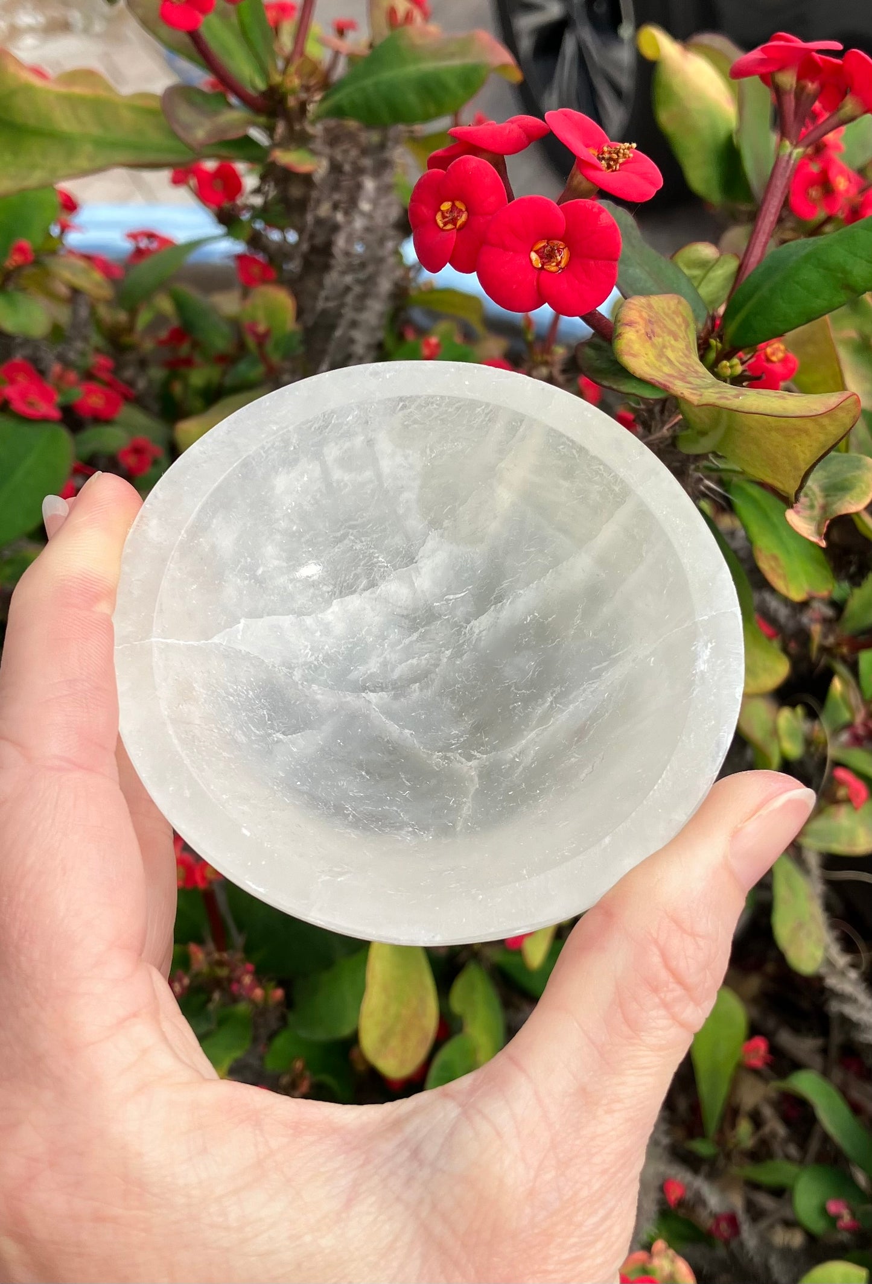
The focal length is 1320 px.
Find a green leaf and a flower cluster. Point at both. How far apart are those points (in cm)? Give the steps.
Green leaf: pixel (727, 407), depth ~ 20.1 cm
Flower cluster: pixel (529, 225), depth ~ 21.1 cm
Gap across the image ~ 4.3 cm
Depth gap = 21.1 - 20.1 = 1.0 cm
Distance = sqrt(gap across the image**2 + depth gap**2) = sqrt(4.3**2 + 1.0**2) = 4.4 cm
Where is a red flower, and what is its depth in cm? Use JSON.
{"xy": [550, 254], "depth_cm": 21.5}
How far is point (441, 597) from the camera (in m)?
0.257
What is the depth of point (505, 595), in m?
0.253
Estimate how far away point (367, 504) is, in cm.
25.0
